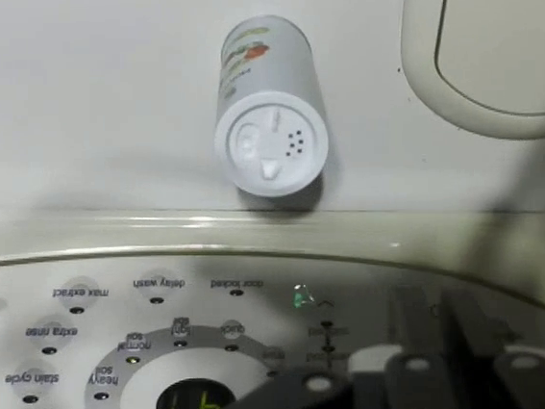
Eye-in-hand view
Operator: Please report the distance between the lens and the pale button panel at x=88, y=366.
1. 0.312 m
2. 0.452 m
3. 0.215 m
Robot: 1. 0.312 m
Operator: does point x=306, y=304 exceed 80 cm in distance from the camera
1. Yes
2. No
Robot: 2. No
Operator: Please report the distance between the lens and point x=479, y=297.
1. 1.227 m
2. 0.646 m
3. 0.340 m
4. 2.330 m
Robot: 3. 0.340 m
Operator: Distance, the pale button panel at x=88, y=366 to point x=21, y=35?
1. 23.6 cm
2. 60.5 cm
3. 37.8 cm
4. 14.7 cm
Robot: 4. 14.7 cm
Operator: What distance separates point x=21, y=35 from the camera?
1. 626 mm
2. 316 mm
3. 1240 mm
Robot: 2. 316 mm
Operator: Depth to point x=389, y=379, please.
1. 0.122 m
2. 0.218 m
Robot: 1. 0.122 m
